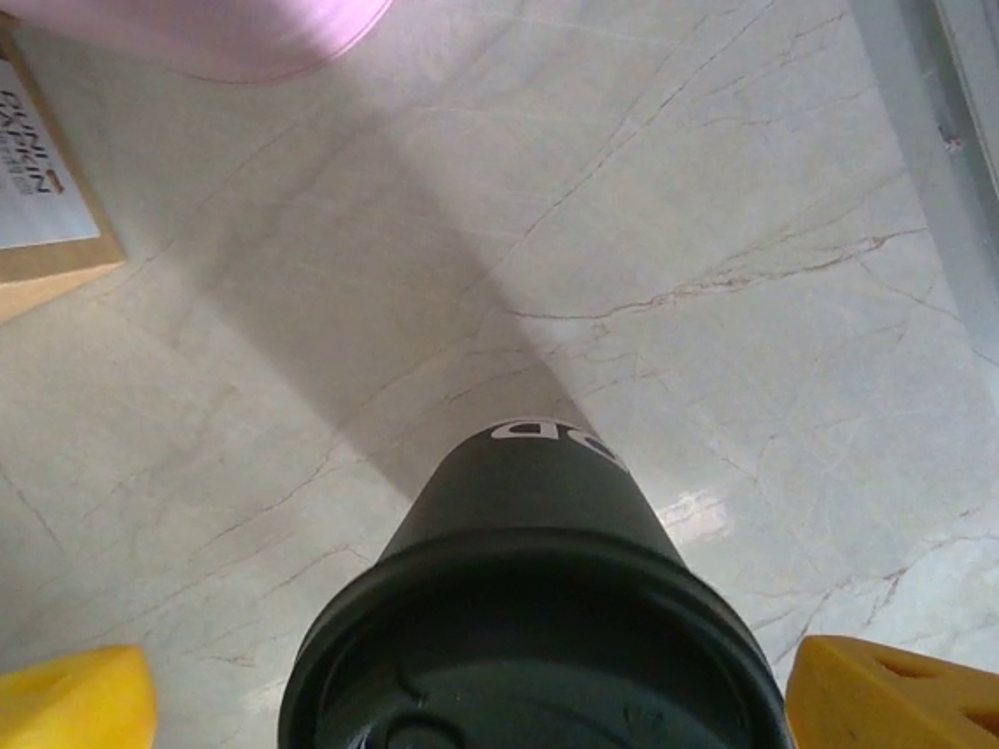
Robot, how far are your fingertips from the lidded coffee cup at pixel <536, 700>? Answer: The fingertips are 1.1 cm from the lidded coffee cup at pixel <536, 700>.
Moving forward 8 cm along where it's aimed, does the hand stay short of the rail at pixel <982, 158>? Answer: Yes.
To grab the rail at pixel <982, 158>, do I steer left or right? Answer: Right, I think.
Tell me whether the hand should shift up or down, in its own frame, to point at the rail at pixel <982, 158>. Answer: In the gripper's frame, the vertical direction toward the rail at pixel <982, 158> is up.
